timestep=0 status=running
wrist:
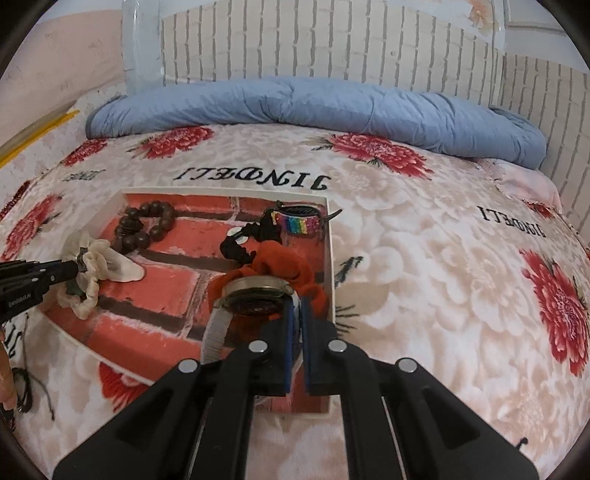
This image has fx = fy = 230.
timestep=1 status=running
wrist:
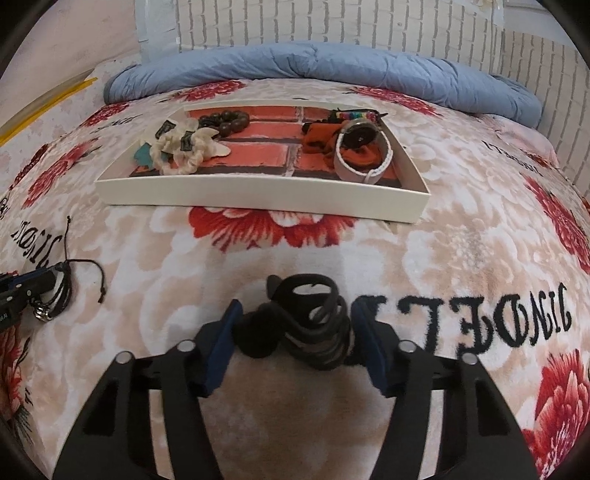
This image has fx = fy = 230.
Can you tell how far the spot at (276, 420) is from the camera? 3 in
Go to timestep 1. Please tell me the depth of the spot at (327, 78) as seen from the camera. 24 in
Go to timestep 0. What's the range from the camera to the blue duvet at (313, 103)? 23 in
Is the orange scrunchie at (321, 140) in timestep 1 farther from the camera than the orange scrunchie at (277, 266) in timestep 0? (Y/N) Y
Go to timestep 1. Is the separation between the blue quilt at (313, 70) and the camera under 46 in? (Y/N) Y
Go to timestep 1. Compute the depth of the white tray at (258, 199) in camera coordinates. 7 in
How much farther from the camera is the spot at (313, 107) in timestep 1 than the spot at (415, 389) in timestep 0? 11 in
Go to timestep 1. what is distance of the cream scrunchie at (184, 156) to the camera 9 in
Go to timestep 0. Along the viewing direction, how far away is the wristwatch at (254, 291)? 5 in
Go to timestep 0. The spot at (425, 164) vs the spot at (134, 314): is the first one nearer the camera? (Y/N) N
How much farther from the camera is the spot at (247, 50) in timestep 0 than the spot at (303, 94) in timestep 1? 13 in
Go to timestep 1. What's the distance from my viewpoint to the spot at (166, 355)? 3 in
